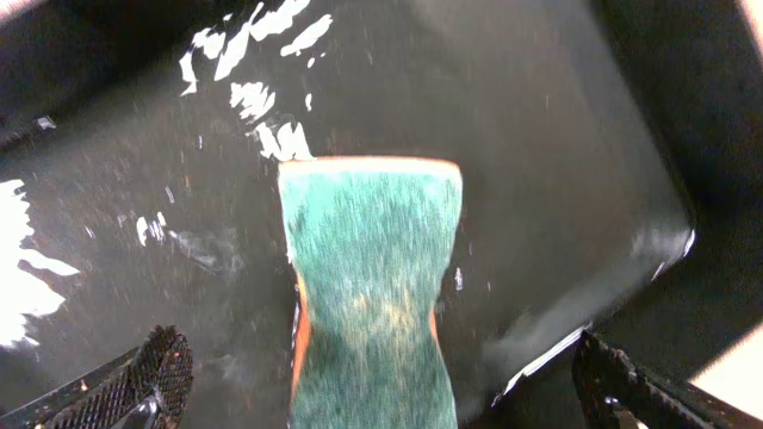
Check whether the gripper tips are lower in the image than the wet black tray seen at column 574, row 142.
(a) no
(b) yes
(b)
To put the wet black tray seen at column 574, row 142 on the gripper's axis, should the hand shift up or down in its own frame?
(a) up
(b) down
(a)
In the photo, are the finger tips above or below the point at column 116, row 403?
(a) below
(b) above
(b)
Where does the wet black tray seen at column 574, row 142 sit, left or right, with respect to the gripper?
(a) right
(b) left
(a)
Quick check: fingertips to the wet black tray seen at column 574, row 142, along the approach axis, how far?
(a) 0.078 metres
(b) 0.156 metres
(a)
